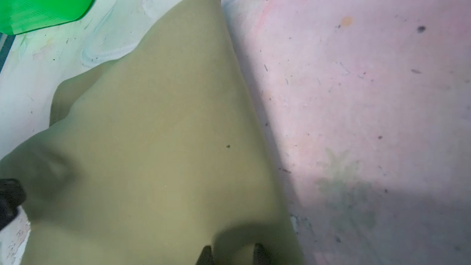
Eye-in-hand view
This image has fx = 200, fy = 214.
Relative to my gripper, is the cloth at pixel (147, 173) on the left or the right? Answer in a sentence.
To reach the cloth, the hand has to go left.
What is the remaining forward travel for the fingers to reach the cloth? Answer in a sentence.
Along the tool axis, the cloth sits beyond the tool tip by 3.9 cm.
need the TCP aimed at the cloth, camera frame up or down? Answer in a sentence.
In this camera frame, the fingers aim at the cloth once they move up.
